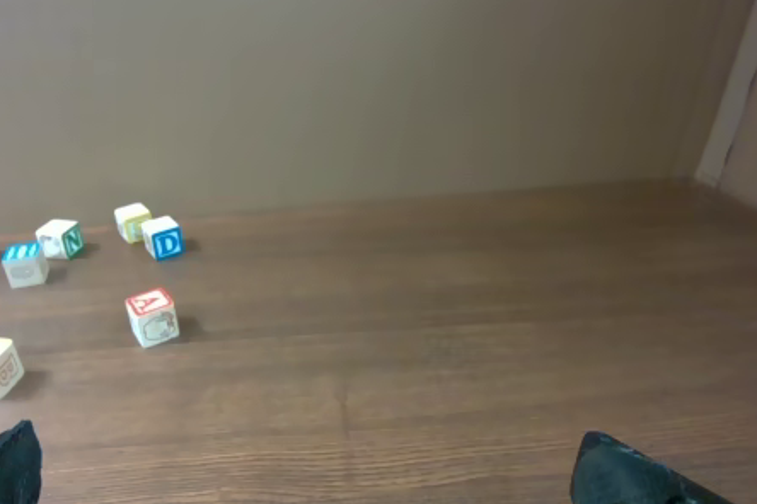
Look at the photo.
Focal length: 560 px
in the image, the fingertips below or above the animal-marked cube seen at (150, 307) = below
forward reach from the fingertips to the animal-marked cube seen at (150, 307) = 29.3 centimetres
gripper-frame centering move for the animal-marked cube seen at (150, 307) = 12.0 centimetres to the left, 13.9 centimetres down
